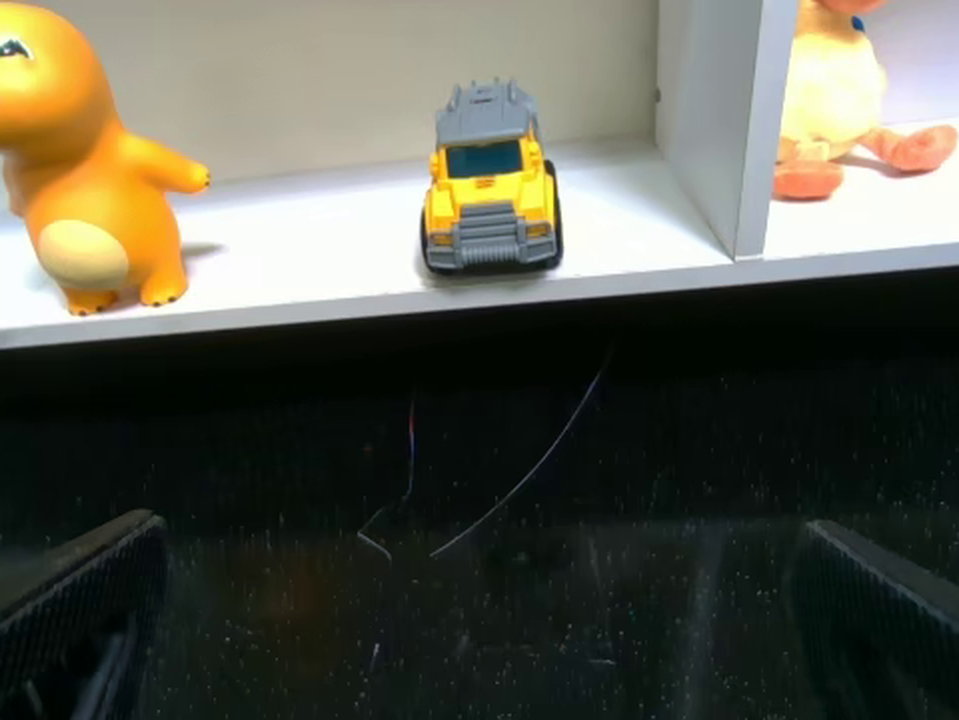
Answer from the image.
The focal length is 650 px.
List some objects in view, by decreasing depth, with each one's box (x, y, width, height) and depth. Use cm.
1. orange dinosaur figurine: [773, 0, 184, 200]; 30.8 cm
2. yellow toy truck: [420, 80, 143, 194]; 26.4 cm

